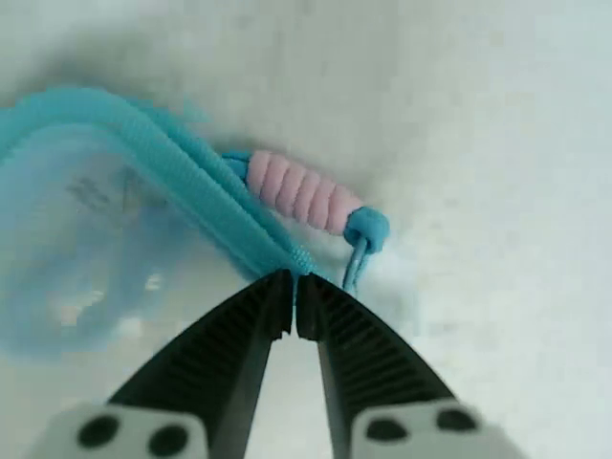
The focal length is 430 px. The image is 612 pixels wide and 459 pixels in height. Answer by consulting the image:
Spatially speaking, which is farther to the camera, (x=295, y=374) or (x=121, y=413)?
(x=295, y=374)

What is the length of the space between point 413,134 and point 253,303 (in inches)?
3.46

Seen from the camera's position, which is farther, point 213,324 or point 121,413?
point 213,324

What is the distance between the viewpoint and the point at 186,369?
95mm

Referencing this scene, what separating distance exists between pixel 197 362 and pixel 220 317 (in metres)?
0.016

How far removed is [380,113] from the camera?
0.521ft

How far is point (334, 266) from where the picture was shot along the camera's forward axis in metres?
0.174

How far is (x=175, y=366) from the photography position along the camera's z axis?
0.095m

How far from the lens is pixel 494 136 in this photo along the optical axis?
16.3 centimetres

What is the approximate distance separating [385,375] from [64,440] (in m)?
0.061

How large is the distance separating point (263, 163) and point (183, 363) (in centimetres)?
8.1

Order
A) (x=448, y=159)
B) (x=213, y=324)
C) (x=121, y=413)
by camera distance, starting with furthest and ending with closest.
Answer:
(x=448, y=159), (x=213, y=324), (x=121, y=413)

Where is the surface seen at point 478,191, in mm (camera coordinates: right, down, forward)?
(64, -15, 168)

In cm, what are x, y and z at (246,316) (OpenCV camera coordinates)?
(-1.9, 2.3, 11.5)

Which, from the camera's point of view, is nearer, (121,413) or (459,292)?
(121,413)

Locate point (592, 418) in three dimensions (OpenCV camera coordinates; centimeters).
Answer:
(12.7, 8.6, 19.7)

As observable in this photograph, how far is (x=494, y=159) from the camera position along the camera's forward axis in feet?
0.543

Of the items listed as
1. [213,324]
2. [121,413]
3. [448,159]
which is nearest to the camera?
[121,413]

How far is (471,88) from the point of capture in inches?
6.24

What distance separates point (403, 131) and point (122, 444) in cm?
13.2

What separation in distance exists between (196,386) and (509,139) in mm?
140

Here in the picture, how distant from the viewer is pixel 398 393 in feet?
0.288

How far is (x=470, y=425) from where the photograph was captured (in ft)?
0.250
